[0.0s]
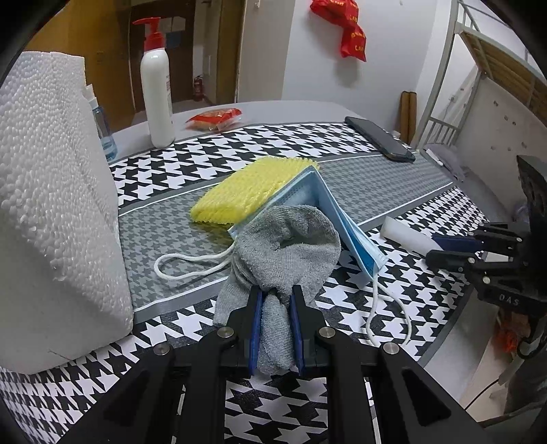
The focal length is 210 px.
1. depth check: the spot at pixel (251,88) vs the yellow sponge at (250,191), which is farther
the spot at pixel (251,88)
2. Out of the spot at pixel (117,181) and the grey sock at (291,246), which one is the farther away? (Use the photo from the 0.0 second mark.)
the spot at pixel (117,181)
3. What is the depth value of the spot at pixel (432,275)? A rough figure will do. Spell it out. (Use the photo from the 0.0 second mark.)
one hundred fifty-eight millimetres
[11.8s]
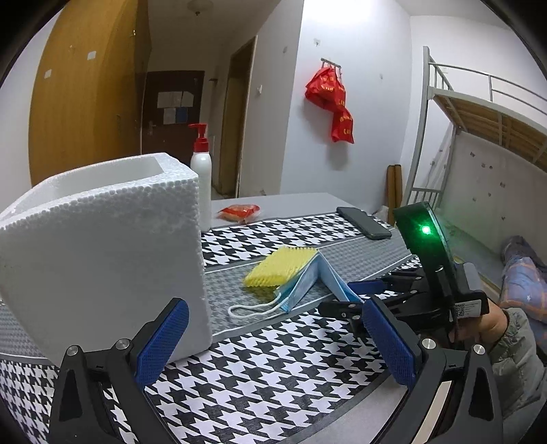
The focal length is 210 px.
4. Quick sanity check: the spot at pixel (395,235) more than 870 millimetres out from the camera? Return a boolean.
false
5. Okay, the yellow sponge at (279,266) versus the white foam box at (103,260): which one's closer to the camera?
the white foam box
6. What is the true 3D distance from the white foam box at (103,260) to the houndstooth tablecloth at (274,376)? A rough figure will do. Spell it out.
one hundred sixty-eight millimetres
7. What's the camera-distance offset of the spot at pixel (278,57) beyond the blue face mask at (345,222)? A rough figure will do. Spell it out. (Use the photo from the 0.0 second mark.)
eight hundred twenty-eight millimetres
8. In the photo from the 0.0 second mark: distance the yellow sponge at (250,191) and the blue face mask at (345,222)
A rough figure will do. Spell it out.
seventy-two millimetres
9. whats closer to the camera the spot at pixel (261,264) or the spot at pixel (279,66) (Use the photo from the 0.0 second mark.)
the spot at pixel (261,264)
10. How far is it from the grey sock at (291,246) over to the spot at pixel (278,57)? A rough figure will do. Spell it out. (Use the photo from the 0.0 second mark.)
one thousand four hundred twenty-five millimetres
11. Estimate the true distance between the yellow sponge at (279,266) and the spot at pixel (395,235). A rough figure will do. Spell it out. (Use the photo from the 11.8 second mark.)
three hundred seventy-two millimetres
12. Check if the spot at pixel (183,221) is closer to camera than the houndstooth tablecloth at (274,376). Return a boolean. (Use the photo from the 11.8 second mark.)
true
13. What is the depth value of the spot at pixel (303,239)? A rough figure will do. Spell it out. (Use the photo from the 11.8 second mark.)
four hundred four millimetres
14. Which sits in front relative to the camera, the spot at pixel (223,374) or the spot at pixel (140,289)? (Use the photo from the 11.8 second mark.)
the spot at pixel (140,289)
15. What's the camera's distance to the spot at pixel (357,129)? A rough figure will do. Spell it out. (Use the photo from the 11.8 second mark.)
one thousand five hundred seventy millimetres
